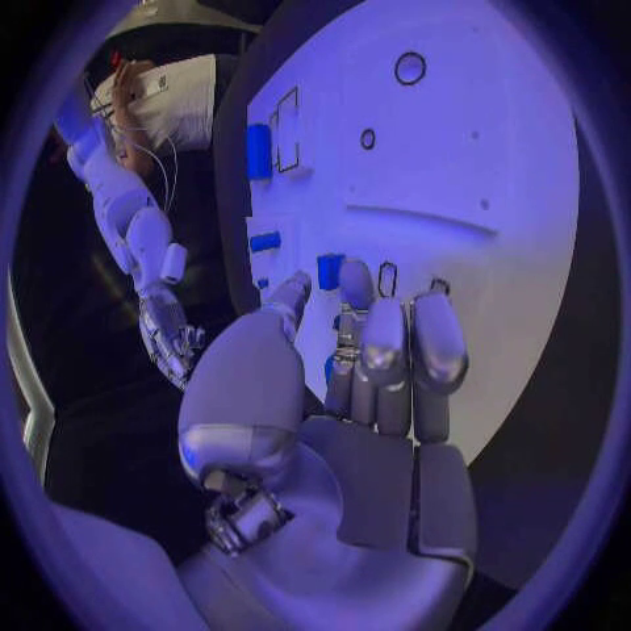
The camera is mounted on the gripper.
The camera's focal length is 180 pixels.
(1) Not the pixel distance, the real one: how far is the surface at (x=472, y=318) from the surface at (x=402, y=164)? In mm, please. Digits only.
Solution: 86
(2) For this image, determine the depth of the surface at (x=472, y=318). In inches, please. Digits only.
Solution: 3.3
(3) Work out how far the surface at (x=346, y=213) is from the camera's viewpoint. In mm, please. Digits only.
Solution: 137
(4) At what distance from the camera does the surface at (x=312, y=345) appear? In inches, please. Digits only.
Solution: 9.1
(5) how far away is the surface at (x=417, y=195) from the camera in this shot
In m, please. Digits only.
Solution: 0.088
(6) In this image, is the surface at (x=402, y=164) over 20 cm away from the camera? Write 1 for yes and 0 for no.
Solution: 0
